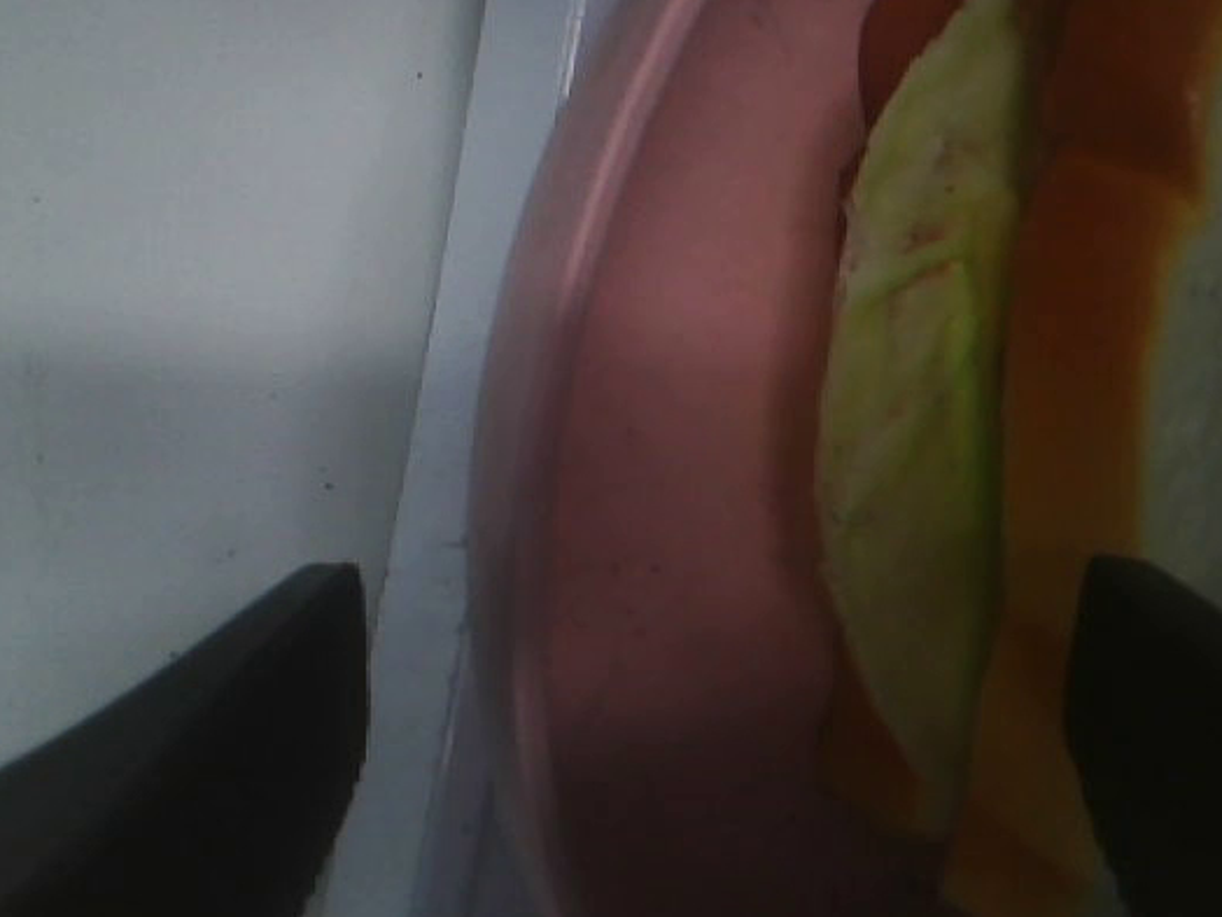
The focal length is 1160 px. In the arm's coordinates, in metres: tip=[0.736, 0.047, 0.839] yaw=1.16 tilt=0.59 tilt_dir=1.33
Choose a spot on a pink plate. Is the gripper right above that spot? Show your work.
Pink plate: at (677, 533)
Going straight down, the gripper lands at: (559, 526)
Gap right in the image ~ 0.019 m
Gap up in the image ~ -0.005 m
Image right, in the arm's axes = (cos(yaw), sin(yaw)) = (cos(1.16), sin(1.16)) = (0.399, 0.917)
Image up, in the arm's axes = (-sin(yaw), cos(yaw)) = (-0.917, 0.399)
Move = gap right * image right + gap up * image up = 0.019 * (0.399, 0.917) + (-0.005) * (-0.917, 0.399) = (0.012, 0.015) m
New position = tip + move = (0.736, 0.047) + (0.012, 0.015) = (0.748, 0.062) m
Length of the move = sqrt(0.012**2 + 0.015**2) = 0.019 m
Lined up (within 0.02 m)? 0.019 < 0.02, so yes
